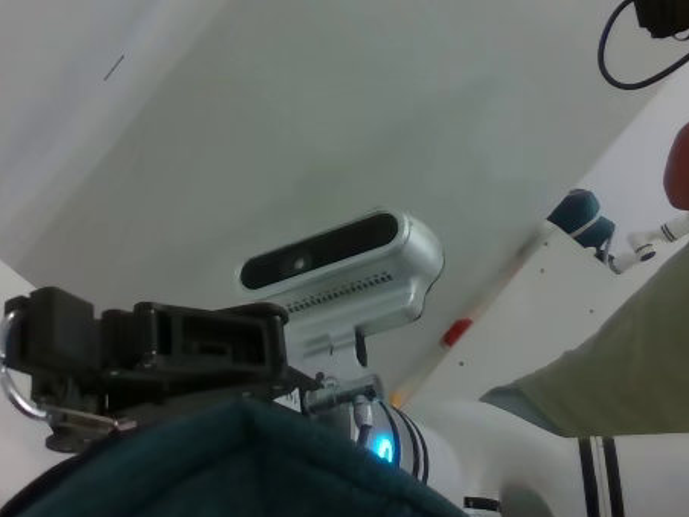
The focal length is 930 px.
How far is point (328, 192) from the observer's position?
154.3cm

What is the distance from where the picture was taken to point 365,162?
153.9cm

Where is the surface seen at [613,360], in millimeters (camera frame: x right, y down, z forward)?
(255, 97, 909)

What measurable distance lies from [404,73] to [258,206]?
0.323 m

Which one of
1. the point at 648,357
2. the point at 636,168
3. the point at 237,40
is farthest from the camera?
the point at 636,168

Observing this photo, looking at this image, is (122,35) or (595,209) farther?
(595,209)

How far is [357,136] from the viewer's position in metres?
1.524

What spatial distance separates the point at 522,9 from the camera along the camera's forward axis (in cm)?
150.2

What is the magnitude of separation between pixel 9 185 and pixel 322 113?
55.0cm

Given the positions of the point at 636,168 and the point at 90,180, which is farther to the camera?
the point at 636,168

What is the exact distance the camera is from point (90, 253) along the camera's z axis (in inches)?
59.33

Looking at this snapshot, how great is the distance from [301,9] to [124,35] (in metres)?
0.421

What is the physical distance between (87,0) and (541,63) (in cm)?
85.7

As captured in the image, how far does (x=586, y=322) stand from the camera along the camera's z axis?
1.684m

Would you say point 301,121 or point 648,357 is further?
point 301,121

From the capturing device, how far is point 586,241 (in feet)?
6.044

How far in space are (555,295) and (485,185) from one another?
23.8 centimetres

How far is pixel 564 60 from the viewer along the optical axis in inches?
60.60

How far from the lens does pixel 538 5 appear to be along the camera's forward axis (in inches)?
59.21

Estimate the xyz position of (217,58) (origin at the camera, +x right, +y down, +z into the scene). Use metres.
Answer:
(-0.201, -0.316, 1.448)

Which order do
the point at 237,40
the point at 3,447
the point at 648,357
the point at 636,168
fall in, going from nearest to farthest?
the point at 3,447, the point at 648,357, the point at 237,40, the point at 636,168

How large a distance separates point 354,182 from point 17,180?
58.7cm

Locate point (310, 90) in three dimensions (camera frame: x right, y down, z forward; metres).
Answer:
(-0.055, -0.271, 1.489)
